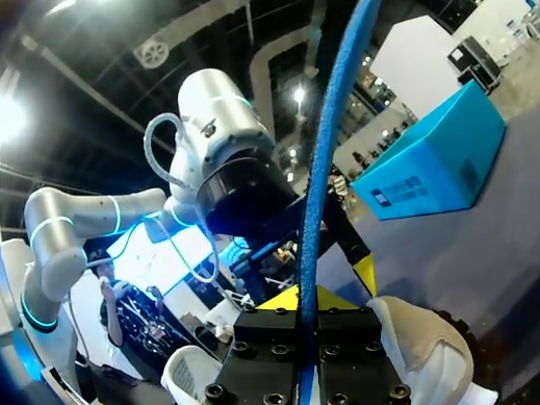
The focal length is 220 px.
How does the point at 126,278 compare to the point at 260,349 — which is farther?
the point at 126,278

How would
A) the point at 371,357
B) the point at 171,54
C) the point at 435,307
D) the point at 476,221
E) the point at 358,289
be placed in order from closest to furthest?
the point at 371,357 → the point at 435,307 → the point at 476,221 → the point at 358,289 → the point at 171,54

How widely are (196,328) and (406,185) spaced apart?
3.736 metres

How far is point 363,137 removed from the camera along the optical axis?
707.7cm

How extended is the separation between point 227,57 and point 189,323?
20.530ft

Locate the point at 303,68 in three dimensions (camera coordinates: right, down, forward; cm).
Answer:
(93.2, -451.7, 631.8)

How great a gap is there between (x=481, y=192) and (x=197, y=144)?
17.22 inches

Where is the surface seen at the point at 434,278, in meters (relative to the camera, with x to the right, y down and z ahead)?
(0.209, 0.101, 0.212)

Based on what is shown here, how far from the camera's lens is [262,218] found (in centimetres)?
20.1

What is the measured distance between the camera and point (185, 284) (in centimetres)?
443.9

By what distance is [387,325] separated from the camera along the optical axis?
8.5 centimetres

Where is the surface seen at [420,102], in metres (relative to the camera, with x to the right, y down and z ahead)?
(3.814, -2.702, 4.294)

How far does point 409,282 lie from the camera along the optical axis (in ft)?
0.837

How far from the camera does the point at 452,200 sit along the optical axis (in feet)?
0.895

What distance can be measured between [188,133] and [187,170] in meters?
0.053

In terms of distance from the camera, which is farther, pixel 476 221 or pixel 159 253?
pixel 159 253

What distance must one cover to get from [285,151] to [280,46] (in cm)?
388.5

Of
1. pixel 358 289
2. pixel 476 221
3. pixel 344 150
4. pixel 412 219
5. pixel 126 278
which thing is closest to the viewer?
pixel 476 221

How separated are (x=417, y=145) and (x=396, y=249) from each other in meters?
0.208

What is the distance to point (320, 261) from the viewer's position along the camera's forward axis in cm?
74.3

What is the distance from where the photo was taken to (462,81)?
10.077 feet

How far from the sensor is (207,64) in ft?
16.347

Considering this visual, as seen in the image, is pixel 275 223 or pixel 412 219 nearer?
pixel 275 223
